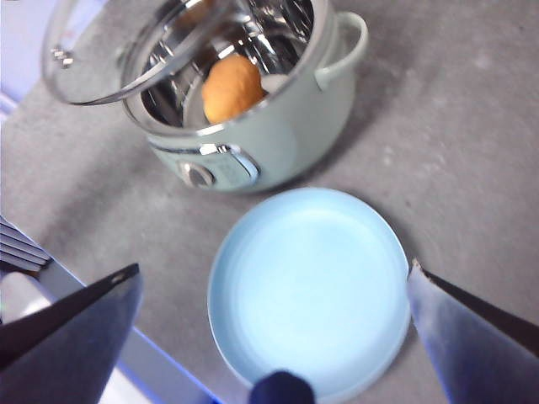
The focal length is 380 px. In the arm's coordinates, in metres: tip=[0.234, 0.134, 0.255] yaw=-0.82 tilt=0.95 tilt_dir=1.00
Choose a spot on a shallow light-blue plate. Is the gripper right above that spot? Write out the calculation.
Shallow light-blue plate: at (307, 287)
Where the gripper would land: (361, 367)
Error right in the picture ≈ -0.046 m
Error up in the picture ≈ 0.076 m
Picture right, in the arm's axes = (cos(yaw), sin(yaw)) = (cos(-0.82), sin(-0.82)) = (0.682, -0.731)
Picture up, in the arm's axes = (-sin(yaw), cos(yaw)) = (0.731, 0.682)
Move = error right × picture right + error up × picture up = -0.046 × (0.682, -0.731) + 0.076 × (0.731, 0.682) = (0.024, 0.085) m
Goal = tip + move = (0.234, 0.134) + (0.024, 0.085) = (0.258, 0.219) m
Length of the move = √(0.024² + 0.085²) = 0.088 m
Lined up (within 0.02 m)? 0.088 ≥ 0.02, so no
